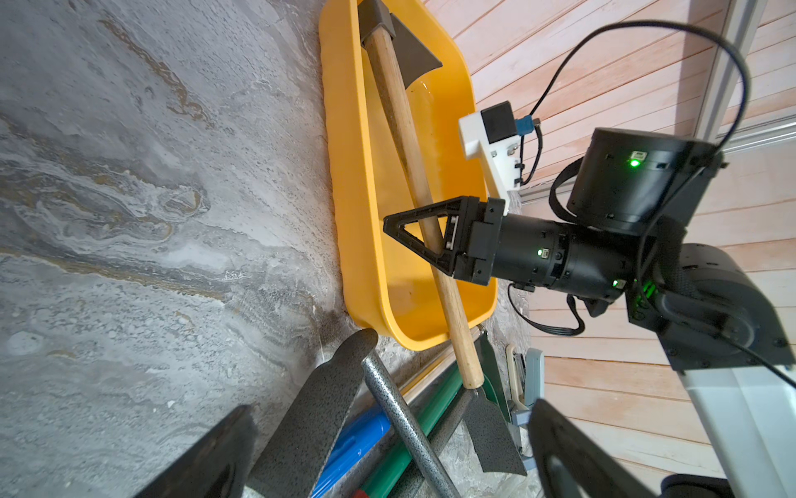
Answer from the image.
The gap between the jaw tips and the storage box at (349, 172) is about 20 centimeters.
Only counting the approach direction, the small hoe at (398, 116) is forward of the fingertip plane by 22 centimeters.
In the wrist camera view, aligning the jaws with the small hoe at (398, 116) takes a move of 1 centimeter right and 8 centimeters up.
